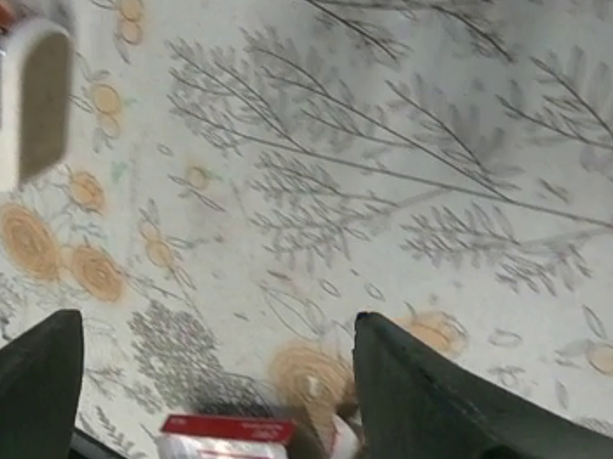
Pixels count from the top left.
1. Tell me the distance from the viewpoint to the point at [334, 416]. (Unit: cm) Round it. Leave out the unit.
24
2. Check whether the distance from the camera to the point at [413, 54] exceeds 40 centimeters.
no
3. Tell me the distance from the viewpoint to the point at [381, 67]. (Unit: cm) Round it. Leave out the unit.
18
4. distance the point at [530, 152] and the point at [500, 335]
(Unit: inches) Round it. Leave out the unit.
2
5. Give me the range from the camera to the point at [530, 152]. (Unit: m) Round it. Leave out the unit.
0.17
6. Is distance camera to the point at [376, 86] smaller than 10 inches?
yes
